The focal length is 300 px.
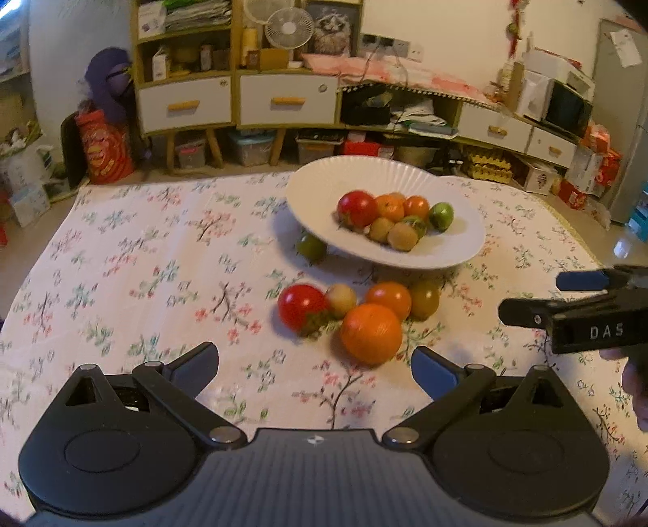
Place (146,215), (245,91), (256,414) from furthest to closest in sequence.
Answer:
(245,91) → (146,215) → (256,414)

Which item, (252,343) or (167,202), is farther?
(167,202)

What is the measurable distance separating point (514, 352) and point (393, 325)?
123mm

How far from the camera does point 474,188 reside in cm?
41.2

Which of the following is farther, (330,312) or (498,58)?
(498,58)

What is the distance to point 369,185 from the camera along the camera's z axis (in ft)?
1.141

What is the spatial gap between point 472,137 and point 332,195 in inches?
45.45

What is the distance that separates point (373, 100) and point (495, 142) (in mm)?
635

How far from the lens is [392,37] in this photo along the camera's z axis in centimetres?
99.2

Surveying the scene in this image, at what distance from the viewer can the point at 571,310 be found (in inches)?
4.56

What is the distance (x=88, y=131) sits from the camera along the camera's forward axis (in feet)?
2.823

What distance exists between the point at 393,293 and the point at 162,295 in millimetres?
185

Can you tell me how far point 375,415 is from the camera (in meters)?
0.175

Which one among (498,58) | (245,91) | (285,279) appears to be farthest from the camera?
(498,58)

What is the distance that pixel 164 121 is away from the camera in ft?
2.976

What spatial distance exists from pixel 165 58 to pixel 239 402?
1145 mm

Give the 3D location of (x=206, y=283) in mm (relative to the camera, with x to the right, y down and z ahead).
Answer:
(-91, 4, 243)

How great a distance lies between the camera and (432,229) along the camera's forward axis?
0.300m

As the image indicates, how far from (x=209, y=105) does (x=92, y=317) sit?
38.42 inches

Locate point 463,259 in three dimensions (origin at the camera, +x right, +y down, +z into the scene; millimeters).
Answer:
(124, -16, 233)

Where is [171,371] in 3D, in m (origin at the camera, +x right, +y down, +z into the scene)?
(-0.052, 0.034, 0.097)

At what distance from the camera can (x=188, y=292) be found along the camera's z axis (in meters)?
0.235

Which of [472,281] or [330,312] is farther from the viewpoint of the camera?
[472,281]
